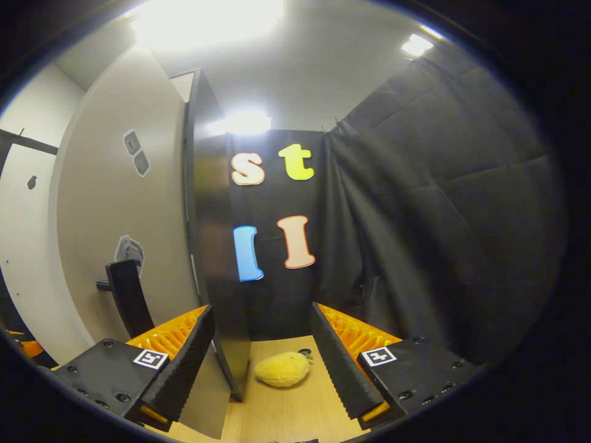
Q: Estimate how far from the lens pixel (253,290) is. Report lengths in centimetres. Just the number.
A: 86.5
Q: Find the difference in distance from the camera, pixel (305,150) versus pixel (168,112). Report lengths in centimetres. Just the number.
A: 96.1
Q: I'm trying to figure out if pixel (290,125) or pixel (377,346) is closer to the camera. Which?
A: pixel (377,346)
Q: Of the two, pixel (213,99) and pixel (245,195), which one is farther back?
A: pixel (245,195)
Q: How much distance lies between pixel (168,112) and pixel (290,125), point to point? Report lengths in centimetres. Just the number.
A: 134.1
